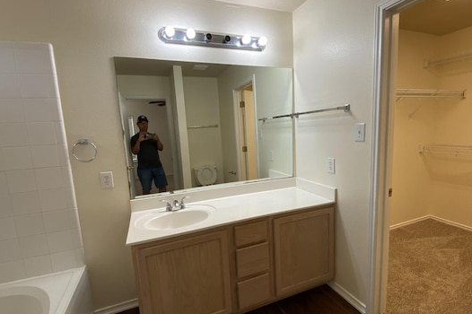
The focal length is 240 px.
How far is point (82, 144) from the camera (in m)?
1.656
